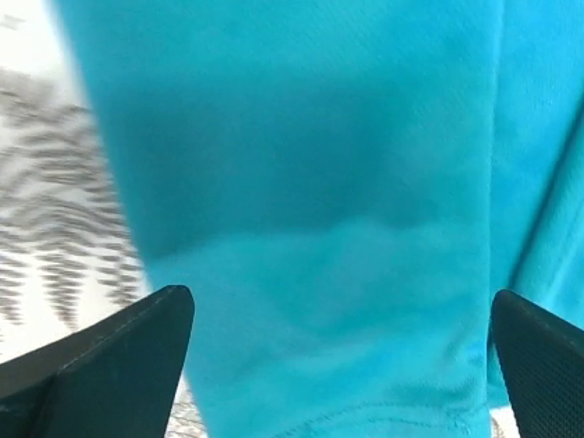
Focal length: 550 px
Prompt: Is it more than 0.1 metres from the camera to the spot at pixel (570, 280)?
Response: yep

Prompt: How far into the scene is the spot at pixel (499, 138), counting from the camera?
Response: Looks like 16.4 centimetres.

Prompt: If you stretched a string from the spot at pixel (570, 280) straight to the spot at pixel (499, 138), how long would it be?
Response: Around 6.6 centimetres.

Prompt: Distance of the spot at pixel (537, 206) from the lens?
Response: Its depth is about 17.7 centimetres.

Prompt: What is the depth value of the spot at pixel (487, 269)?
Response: It's about 18.8 centimetres away.

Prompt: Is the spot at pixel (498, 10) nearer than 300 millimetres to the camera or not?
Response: yep

